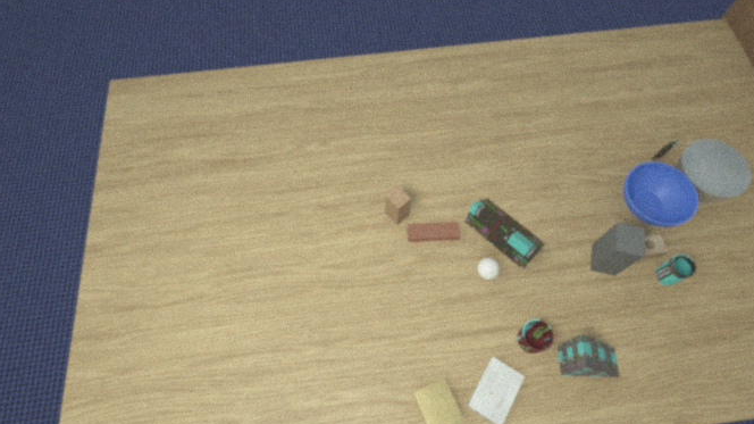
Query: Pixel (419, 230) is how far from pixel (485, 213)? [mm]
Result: 144
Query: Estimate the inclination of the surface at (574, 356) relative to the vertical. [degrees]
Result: 0
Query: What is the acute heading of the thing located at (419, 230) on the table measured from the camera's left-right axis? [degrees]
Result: 3
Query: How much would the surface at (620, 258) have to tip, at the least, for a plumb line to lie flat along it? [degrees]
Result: 0
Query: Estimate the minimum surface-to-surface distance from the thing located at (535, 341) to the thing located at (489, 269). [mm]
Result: 102
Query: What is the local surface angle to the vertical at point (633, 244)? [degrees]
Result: 90
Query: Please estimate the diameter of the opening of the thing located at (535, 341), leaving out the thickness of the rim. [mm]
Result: 52
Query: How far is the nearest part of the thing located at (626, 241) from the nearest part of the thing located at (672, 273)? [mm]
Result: 76
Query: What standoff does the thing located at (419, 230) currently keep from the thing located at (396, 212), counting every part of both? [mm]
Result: 16
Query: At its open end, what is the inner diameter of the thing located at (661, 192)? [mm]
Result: 136
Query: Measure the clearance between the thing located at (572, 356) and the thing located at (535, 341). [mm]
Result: 21
